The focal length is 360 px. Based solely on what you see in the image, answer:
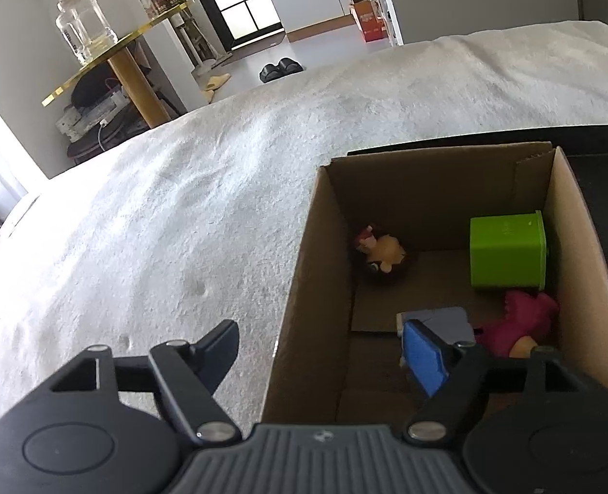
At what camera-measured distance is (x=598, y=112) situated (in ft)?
0.96

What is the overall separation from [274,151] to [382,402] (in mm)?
373

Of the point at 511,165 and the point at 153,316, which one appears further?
the point at 153,316

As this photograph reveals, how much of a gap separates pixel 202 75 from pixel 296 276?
3.01 m

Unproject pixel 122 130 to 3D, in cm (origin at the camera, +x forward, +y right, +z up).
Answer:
(127.4, -74.4, 46.5)

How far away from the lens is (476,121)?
363 millimetres

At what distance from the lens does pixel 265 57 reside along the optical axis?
239.7 cm

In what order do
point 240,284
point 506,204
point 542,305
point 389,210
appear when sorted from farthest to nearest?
1. point 240,284
2. point 389,210
3. point 506,204
4. point 542,305

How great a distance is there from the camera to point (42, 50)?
1.18m

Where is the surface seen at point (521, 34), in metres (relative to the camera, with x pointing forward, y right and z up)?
(0.460, 0.377, 0.372)

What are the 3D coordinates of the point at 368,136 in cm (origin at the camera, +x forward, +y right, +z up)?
(42.2, 7.8, 13.6)

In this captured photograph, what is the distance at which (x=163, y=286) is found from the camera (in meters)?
0.36

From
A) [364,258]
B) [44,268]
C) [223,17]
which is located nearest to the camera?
[364,258]

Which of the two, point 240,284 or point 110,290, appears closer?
point 240,284

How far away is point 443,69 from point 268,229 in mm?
372

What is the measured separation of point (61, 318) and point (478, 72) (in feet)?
2.26

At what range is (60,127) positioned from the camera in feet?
4.29

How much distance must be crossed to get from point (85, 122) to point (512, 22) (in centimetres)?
192.3

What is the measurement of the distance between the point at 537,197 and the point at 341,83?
1.470ft

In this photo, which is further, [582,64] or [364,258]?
[582,64]

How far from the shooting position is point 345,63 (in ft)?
1.99

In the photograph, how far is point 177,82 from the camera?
5.235 ft

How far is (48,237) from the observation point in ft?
2.09
